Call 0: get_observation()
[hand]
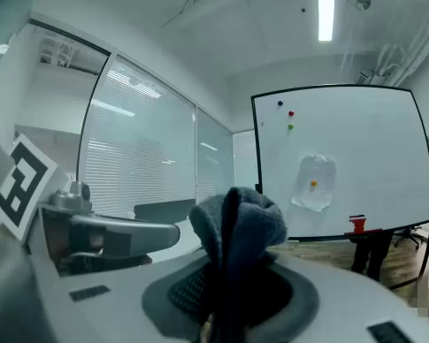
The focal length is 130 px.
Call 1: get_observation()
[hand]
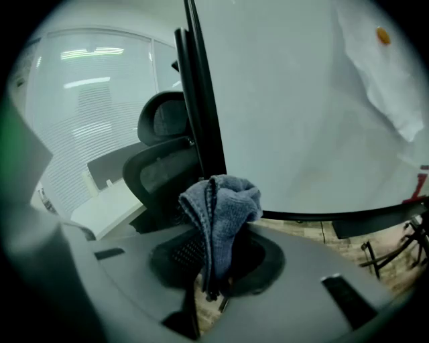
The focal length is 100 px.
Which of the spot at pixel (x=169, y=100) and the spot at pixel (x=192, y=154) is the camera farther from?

spot at pixel (x=192, y=154)

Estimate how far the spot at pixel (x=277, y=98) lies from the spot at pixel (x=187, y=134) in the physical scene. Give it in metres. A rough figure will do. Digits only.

0.3

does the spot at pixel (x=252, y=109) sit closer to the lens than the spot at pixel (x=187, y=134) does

Yes

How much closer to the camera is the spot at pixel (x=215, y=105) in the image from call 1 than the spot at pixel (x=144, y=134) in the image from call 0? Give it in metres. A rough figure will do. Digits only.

1.1

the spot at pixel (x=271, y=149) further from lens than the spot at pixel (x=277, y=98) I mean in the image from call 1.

Yes

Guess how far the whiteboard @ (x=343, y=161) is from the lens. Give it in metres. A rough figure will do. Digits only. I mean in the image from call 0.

0.5

